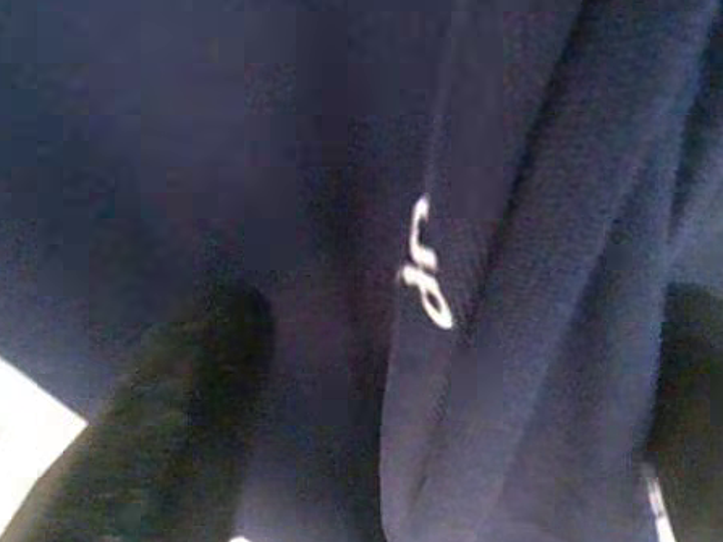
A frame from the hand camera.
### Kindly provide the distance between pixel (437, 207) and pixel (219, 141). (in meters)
~0.037 m.

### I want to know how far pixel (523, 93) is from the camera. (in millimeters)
~56 mm.

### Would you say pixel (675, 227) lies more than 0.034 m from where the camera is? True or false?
True.

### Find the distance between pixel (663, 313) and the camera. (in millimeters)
~70 mm.

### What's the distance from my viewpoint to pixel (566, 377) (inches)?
~2.8 in.

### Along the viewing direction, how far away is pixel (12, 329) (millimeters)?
~100 mm.

